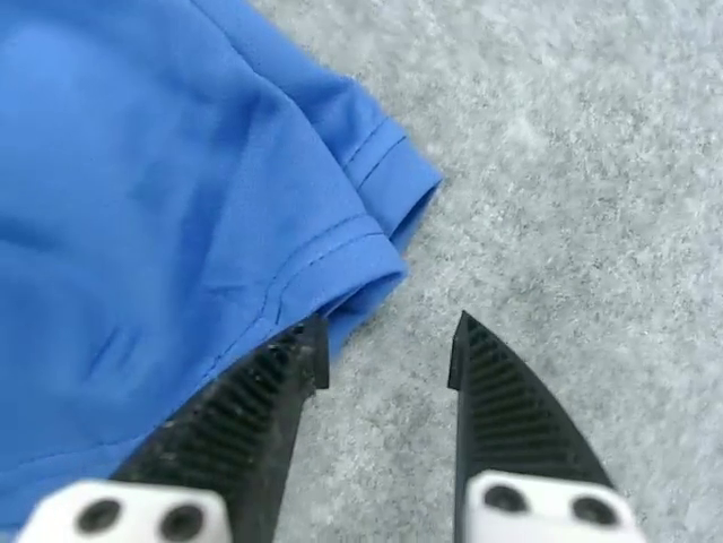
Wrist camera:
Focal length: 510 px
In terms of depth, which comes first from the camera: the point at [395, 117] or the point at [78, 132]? the point at [78, 132]
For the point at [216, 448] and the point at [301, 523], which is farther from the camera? the point at [301, 523]
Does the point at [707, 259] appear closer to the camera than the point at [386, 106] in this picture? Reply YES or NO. NO
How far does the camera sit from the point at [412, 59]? 171 mm
